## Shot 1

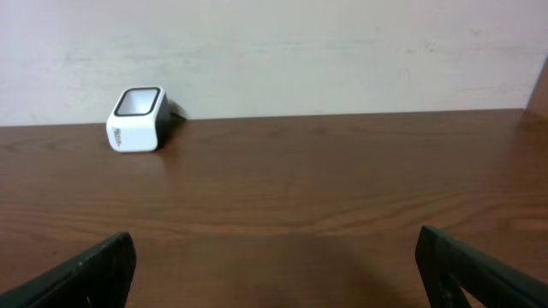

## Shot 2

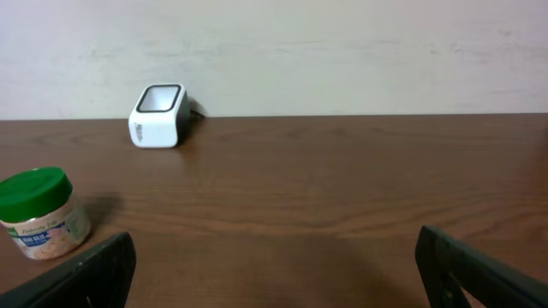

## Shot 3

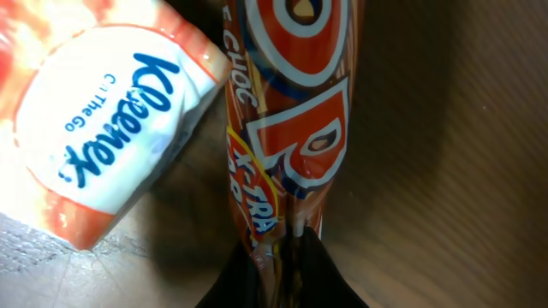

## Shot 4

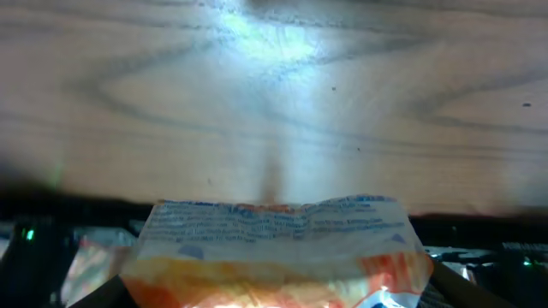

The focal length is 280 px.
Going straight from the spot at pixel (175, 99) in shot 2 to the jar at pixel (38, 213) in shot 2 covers 29 cm.
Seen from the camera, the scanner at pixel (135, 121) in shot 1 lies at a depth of 47 cm.
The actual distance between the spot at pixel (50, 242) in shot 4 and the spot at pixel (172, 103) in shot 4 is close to 25 cm.
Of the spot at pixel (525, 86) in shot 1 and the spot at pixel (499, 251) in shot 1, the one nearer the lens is the spot at pixel (499, 251) in shot 1.
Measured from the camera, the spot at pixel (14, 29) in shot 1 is 54 cm away.
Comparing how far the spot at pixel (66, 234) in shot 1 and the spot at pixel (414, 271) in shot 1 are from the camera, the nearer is the spot at pixel (414, 271) in shot 1.
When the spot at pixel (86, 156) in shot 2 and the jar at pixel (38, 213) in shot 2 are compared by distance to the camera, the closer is the jar at pixel (38, 213) in shot 2.
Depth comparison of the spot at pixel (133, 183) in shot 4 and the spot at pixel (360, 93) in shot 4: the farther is the spot at pixel (133, 183) in shot 4.
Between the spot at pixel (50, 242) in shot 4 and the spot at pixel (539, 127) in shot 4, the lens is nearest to the spot at pixel (539, 127) in shot 4.
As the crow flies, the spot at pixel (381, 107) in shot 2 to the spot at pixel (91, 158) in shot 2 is 57 cm.
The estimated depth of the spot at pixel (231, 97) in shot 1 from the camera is 59 cm.
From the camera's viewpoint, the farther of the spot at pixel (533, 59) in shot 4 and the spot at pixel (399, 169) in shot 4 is the spot at pixel (399, 169) in shot 4.
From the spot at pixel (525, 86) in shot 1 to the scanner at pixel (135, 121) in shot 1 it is 76 cm.
